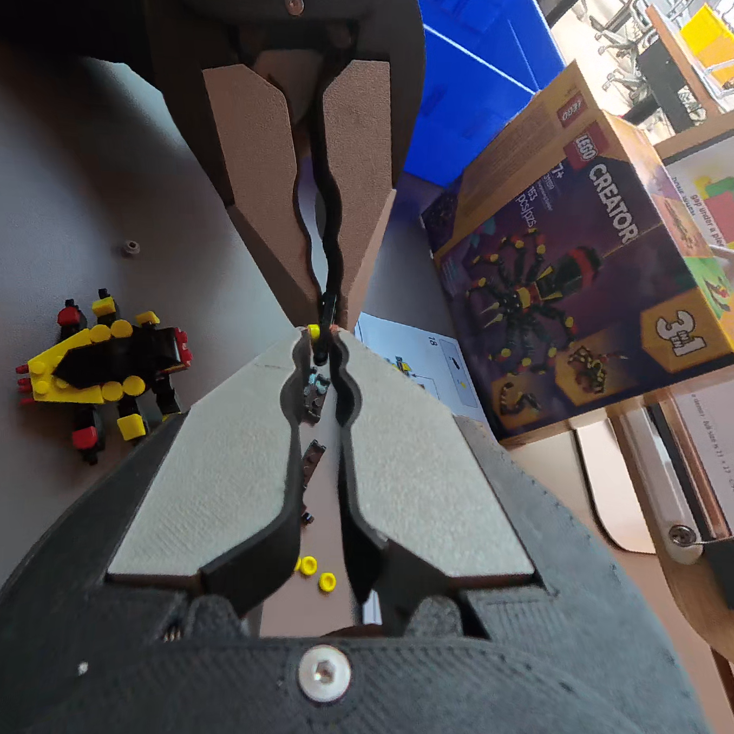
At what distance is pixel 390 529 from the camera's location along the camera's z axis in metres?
0.071

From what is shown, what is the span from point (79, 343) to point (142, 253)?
0.248 feet

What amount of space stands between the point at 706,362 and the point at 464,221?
7.11 inches

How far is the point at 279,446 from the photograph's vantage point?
0.280 feet

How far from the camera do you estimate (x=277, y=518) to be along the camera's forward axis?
2.78 inches

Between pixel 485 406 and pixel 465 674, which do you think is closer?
pixel 465 674

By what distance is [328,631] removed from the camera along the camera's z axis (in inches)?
7.74

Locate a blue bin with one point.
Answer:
(466, 51)

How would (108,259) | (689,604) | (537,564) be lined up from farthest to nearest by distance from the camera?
(689,604)
(108,259)
(537,564)

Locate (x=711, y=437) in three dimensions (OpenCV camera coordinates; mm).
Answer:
(201, 42, 281)

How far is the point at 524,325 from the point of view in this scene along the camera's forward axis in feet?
0.958

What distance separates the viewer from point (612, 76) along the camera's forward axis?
4.167 m

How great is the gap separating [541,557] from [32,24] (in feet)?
1.065

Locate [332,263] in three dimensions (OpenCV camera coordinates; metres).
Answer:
(-0.014, -0.039, 0.167)

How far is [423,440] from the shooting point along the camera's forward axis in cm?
9.1

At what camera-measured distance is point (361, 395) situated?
103mm

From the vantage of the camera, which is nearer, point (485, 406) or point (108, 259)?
point (108, 259)
